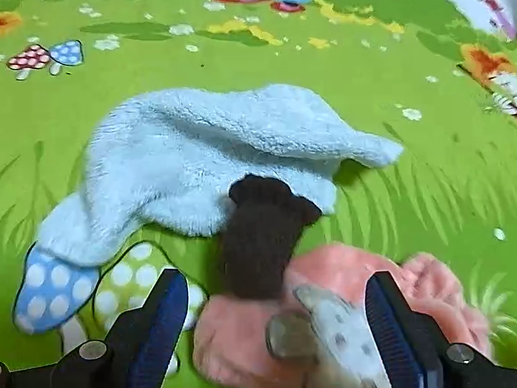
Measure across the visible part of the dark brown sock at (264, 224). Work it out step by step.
True size ≈ 5.5 cm
Endpoints: (230, 295), (284, 183)
Size in the image = √((284 - 230)² + (295 - 183)²) = 124 px
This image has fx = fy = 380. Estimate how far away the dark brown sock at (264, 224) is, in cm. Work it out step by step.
Distance = focal length × true size / size in the image = 380 × 5.5 / 124 = 16.9 cm
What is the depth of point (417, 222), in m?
0.24
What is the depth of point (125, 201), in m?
0.17
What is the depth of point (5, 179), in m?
0.18
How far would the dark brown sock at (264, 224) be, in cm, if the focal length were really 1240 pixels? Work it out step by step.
Distance = focal length × true size / size in the image = 1240 × 5.5 / 124 = 55.0 cm
